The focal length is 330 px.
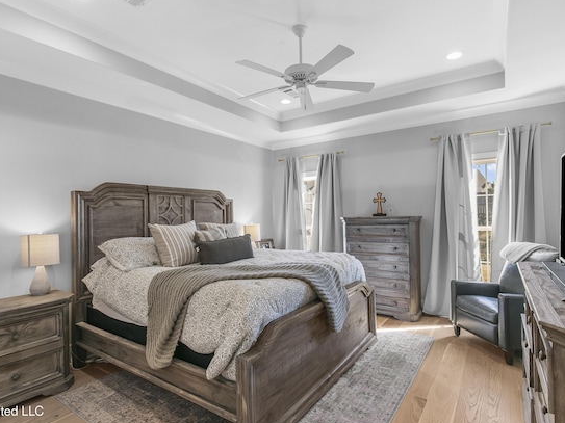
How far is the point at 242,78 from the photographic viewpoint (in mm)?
3677

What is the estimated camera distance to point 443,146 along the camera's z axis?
419cm

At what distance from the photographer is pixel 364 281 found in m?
3.45

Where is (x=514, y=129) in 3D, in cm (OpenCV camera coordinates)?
(271, -96, 377)

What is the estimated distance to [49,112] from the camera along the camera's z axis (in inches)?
120

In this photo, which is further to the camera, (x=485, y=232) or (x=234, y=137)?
(x=234, y=137)

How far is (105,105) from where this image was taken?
11.4ft

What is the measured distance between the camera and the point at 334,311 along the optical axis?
8.00 feet

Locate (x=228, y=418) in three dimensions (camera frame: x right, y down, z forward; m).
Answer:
(-0.31, 1.18, 1.86)

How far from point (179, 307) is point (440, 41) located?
3141 mm

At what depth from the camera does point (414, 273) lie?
4105 millimetres

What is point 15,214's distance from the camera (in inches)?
110

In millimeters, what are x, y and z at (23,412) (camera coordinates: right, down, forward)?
(-1855, 1438, 2356)

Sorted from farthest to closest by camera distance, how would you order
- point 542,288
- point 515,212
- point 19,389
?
1. point 515,212
2. point 19,389
3. point 542,288

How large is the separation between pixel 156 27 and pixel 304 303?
2.52m

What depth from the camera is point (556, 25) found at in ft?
7.24

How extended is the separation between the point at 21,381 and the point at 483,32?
4637 mm

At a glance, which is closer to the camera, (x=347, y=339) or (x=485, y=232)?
(x=347, y=339)

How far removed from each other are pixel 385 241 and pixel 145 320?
120 inches

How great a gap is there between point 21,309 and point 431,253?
4.32 metres

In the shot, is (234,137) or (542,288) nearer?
(542,288)

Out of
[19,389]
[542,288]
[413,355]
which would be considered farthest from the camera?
[413,355]

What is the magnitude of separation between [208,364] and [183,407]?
0.59 m
